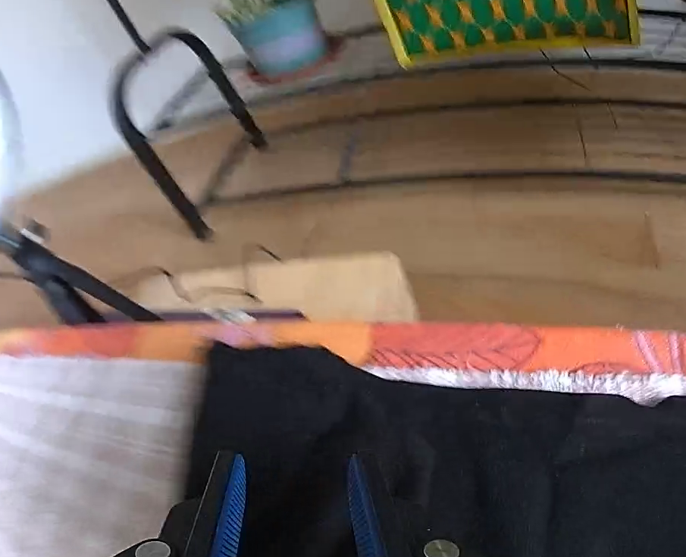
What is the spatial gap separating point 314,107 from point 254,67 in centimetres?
36.6

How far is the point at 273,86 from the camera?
0.653 m

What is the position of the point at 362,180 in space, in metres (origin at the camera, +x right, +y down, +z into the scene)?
(0.034, -0.164, 0.767)

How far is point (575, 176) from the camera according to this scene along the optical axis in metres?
0.640

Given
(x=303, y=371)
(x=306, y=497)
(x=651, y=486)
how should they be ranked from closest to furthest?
1. (x=651, y=486)
2. (x=306, y=497)
3. (x=303, y=371)

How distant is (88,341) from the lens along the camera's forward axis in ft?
0.961

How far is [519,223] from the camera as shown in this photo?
62.3 centimetres

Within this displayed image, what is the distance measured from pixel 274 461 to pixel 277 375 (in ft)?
0.128

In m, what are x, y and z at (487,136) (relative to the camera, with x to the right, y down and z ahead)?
(0.247, -0.246, 0.747)

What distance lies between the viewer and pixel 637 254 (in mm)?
532

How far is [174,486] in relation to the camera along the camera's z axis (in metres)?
0.192

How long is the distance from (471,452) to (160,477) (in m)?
0.146

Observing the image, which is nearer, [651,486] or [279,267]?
[651,486]

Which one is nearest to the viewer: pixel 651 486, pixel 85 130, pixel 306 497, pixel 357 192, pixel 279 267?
pixel 651 486

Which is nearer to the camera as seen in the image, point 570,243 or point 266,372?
point 266,372

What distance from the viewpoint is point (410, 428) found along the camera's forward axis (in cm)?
16.2

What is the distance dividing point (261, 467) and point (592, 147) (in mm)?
723

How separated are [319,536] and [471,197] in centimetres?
62.0

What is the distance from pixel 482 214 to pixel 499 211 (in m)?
0.027

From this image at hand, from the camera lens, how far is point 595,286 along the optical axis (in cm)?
52.7

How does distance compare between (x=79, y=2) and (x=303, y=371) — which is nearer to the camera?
(x=303, y=371)

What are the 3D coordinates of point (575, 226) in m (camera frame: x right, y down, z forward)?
(0.325, -0.082, 0.591)

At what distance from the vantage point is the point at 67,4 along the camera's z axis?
0.907 metres
